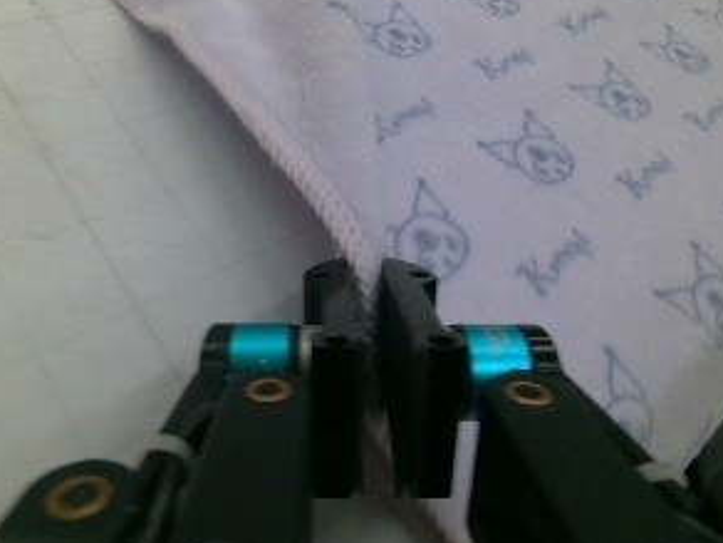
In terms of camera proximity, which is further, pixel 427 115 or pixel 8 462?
pixel 427 115

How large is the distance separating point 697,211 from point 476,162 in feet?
0.248

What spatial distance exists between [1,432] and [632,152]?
0.618 ft

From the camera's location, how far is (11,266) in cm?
10.2

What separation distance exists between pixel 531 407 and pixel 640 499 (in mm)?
16

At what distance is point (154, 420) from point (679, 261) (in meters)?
0.141

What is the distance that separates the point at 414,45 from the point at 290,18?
4.2 centimetres

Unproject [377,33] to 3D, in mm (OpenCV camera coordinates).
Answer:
(5, -76, 174)

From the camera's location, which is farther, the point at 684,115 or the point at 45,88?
the point at 684,115

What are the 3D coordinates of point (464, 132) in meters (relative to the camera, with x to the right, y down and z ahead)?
(0.029, -0.040, 0.160)

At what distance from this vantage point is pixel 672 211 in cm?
17.1

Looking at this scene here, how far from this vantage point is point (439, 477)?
0.262 ft

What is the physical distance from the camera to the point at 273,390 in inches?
2.69

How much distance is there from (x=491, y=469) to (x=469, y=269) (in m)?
0.060

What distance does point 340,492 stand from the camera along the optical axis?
0.082m

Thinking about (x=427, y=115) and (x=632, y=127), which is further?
(x=632, y=127)

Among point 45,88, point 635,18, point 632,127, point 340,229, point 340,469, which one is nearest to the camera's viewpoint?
point 340,469

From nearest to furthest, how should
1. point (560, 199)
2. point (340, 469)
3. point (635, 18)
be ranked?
point (340, 469), point (560, 199), point (635, 18)

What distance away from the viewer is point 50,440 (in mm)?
88

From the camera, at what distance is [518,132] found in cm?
16.9

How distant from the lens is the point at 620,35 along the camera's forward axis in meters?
0.220

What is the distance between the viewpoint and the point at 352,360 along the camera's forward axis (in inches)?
2.99

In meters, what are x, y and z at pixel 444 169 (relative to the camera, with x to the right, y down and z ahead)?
(0.021, -0.027, 0.145)
